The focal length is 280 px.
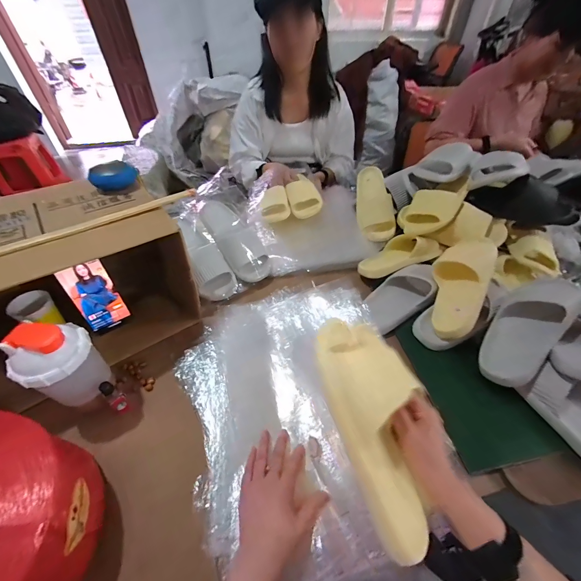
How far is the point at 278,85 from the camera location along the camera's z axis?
3.058 ft

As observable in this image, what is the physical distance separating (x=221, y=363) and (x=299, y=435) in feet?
0.613

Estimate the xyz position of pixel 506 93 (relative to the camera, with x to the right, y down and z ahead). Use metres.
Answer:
(0.882, -0.804, 1.135)

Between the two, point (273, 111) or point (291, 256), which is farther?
point (273, 111)

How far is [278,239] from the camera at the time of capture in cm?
77.9

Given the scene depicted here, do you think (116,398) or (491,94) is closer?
(116,398)

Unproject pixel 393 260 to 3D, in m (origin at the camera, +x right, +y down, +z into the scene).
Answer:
(0.270, -0.079, 0.727)

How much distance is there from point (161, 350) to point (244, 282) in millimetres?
243

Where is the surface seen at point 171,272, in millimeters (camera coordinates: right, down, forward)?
(-262, -39, 614)

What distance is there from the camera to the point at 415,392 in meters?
0.368

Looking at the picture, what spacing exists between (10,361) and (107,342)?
0.611 feet

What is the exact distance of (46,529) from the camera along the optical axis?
294 millimetres

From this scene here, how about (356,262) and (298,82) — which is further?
(298,82)

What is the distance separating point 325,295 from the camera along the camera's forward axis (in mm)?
635

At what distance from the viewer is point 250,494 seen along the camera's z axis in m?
0.373

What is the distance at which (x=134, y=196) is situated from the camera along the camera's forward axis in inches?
20.96

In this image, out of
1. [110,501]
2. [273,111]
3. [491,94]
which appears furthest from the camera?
[491,94]

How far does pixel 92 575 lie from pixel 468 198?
1036mm

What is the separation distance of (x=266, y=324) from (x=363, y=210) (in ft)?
1.703

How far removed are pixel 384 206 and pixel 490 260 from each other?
0.357 meters

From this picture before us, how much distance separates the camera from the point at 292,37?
0.798 metres

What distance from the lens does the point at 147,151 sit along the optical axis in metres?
1.152

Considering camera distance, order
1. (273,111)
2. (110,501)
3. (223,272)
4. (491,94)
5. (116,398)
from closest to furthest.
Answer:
1. (110,501)
2. (116,398)
3. (223,272)
4. (273,111)
5. (491,94)
